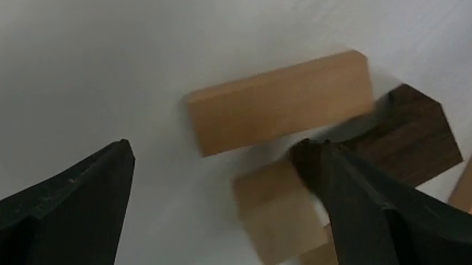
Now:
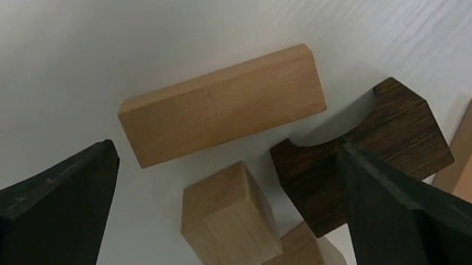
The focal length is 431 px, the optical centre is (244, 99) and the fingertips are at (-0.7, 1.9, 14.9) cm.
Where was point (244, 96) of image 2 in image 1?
[306, 93]
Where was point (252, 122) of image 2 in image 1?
[310, 117]
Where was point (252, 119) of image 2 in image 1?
[310, 115]
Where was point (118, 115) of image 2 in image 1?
[185, 105]
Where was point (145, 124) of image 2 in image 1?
[212, 114]
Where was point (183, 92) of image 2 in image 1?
[253, 85]
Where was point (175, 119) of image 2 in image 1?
[242, 111]
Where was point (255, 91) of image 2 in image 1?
[316, 89]
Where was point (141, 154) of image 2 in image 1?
[205, 143]
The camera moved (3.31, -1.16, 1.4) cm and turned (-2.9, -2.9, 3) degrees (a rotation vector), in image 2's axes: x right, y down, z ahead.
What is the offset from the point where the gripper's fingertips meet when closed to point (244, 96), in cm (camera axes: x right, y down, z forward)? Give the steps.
Match in image 1: (306, 93)
Lens distortion: small
With the camera's turn undone = (306, 93) rotated by (2.9, 2.9, -3) degrees = (328, 67)
Parallax in x = 328 - 244 = 84 px
Pixels from centre = 328 - 244 = 84 px
Depth = (focal length * move right - pixels from centre * move ahead) / parallax = (431 * 3.31 - 84 * 1.4) / 84 = (1426.61 - 117.6) / 84 = 1309.01 / 84 = 15.6 cm
Right of the camera = (x - centre x) * depth / focal length = (244 - 244) * 15.6 / 431 = 0.0 cm
Down from the camera = (y - centre y) * depth / focal length = (96 - 99) * 15.6 / 431 = -0.1 cm
Offset = (right, down, depth) - fingertips = (0.0, -0.1, 15.6) - (-0.7, 1.9, 14.9) = (0.7, -2.0, 0.7) cm
Is that point where the fingertips would close? no
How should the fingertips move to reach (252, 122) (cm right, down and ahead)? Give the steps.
Match in image 1: (310, 117)
Lens distortion: small
With the camera's turn undone = (310, 117) rotated by (2.9, 2.9, -3) degrees = (333, 91)
Parallax in x = 333 - 252 = 81 px
Pixels from centre = 333 - 244 = 89 px
Depth = (focal length * move right - pixels from centre * move ahead) / parallax = (431 * 3.31 - 89 * 1.4) / 81 = (1426.61 - 124.6) / 81 = 1302.01 / 81 = 16.1 cm
Right of the camera = (x - centre x) * depth / focal length = (252 - 244) * 16.1 / 431 = 0.3 cm
Down from the camera = (y - centre y) * depth / focal length = (122 - 99) * 16.1 / 431 = 0.9 cm
Offset = (right, down, depth) - fingertips = (0.3, 0.9, 16.1) - (-0.7, 1.9, 14.9) = (1.0, -1.0, 1.2) cm
Is that point where the fingertips would close? maybe
